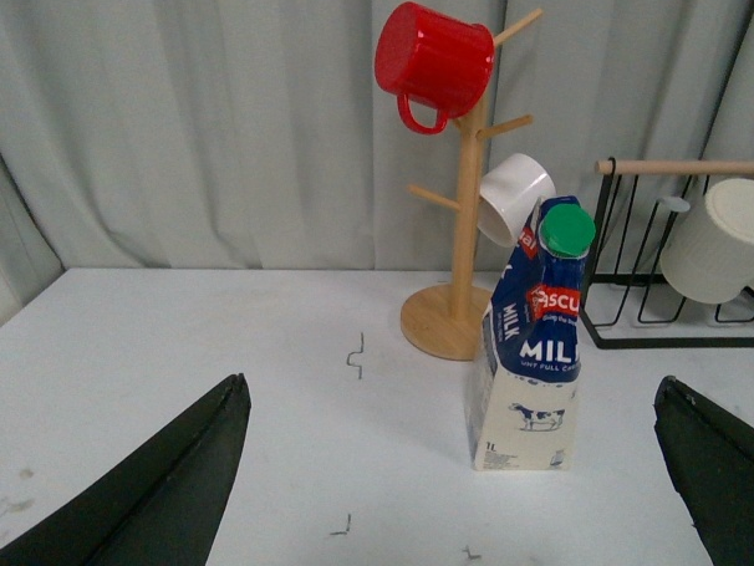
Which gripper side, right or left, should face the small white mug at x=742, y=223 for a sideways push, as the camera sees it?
Right
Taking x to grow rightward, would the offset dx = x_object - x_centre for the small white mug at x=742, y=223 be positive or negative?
Positive
